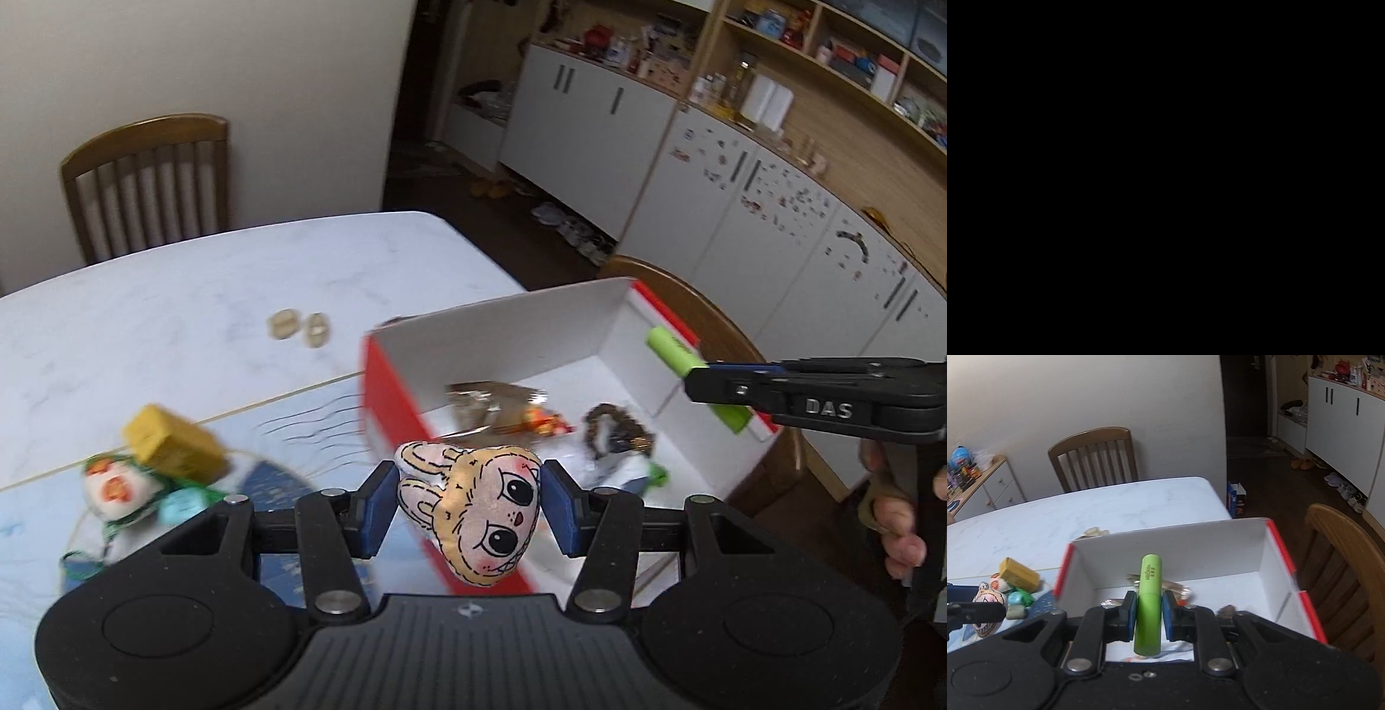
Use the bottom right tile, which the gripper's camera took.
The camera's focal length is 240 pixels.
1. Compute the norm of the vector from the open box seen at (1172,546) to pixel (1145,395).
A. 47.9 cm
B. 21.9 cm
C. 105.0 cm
C. 105.0 cm
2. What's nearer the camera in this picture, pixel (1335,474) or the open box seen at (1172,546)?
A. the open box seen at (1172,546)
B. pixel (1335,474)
A. the open box seen at (1172,546)
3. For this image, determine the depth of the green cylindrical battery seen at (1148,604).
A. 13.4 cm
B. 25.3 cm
A. 13.4 cm
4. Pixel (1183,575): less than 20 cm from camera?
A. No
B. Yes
A. No
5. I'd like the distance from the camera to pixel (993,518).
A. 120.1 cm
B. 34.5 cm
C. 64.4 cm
C. 64.4 cm
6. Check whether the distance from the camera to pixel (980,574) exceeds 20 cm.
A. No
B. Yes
B. Yes
